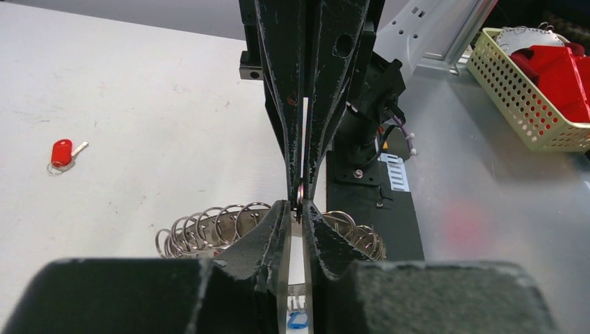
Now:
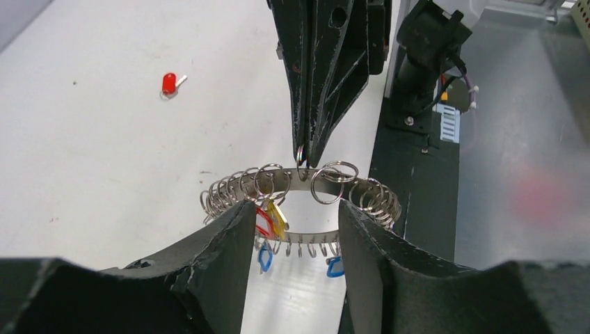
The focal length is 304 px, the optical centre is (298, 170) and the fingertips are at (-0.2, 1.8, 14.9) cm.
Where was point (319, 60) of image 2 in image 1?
[319, 92]
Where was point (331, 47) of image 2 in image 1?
[334, 78]
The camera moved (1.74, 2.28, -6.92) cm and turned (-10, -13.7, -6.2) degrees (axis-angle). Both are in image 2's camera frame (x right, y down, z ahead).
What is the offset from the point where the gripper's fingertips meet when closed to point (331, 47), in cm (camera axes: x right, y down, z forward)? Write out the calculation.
In image 1: (334, 78)
Lens distortion: small
Corrected for the turn = (334, 78) rotated by (10, 13.7, 6.2) degrees = (432, 17)
Disparity in x = 432 − 331 = 101 px
Pixels from centre = 432 − 298 = 134 px
Depth = (focal length × move right − pixels from centre × move ahead) ÷ disparity = (304 × 1.74 − 134 × (-6.92)) ÷ 101 = (528.96 − (-927.28)) ÷ 101 = 1456.24 ÷ 101 = 14.4 cm
Right of the camera = (x − centre x) × depth ÷ focal length = (331 − 298) × 14.4 ÷ 304 = 1.6 cm
Down from the camera = (y − centre y) × depth ÷ focal length = (47 − 170) × 14.4 ÷ 304 = -5.8 cm
From the fingertips = (right, down, depth) − fingertips = (1.6, -5.8, 14.4) − (-0.2, 1.8, 14.9) = (1.8, -7.6, -0.5) cm
Between the fingers? no
